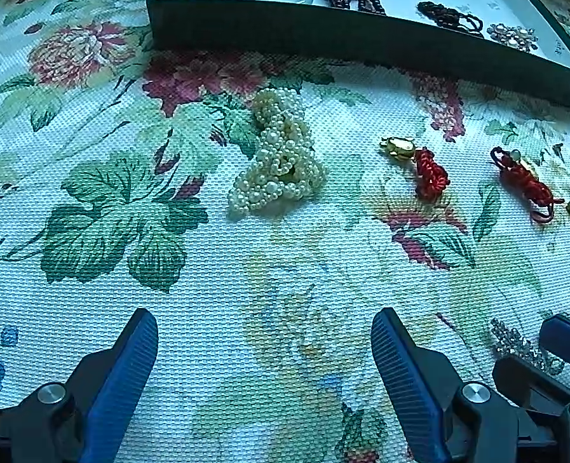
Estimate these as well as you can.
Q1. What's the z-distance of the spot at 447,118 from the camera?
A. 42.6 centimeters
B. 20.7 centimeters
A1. B. 20.7 centimeters

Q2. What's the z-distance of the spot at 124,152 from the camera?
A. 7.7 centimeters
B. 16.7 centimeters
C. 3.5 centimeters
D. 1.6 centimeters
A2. B. 16.7 centimeters

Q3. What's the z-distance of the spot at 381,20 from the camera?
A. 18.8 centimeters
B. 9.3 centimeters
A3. A. 18.8 centimeters

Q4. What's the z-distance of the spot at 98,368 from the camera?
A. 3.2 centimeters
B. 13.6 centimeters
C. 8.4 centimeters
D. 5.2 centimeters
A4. C. 8.4 centimeters

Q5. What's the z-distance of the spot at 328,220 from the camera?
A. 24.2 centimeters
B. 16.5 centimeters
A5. B. 16.5 centimeters

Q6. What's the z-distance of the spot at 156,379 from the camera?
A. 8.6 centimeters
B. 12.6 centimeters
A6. B. 12.6 centimeters

